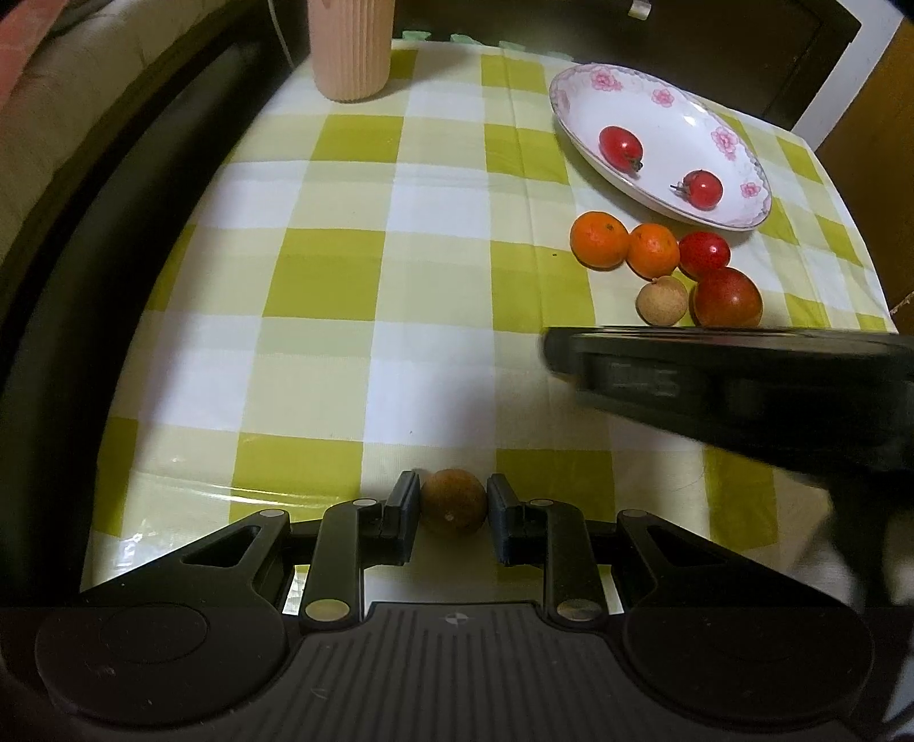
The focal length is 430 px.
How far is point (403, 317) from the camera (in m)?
0.194
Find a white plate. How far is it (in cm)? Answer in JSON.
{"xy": [684, 137], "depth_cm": 27.3}
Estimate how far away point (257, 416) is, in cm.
16.8
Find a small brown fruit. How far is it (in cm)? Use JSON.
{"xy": [452, 500], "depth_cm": 14.4}
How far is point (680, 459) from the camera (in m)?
0.188
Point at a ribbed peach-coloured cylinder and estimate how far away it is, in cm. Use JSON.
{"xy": [350, 34], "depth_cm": 19.4}
